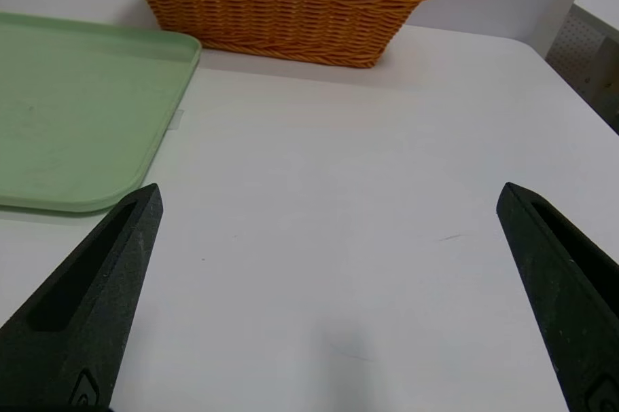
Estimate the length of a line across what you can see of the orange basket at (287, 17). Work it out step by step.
Actual size ≈ 24.5 cm
Edges: (156, 19), (407, 19)
Apparent size = 407 − 156 = 251 px
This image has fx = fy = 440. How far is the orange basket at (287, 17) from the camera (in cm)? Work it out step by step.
Depth = focal length × actual size ÷ apparent size = 440 × 24.5 ÷ 251 = 42.9 cm
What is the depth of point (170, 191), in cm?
28.3
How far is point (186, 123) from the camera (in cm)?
34.5
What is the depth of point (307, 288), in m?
0.24
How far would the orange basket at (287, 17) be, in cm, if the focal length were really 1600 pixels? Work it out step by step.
Depth = focal length × actual size ÷ apparent size = 1600 × 24.5 ÷ 251 = 156.2 cm
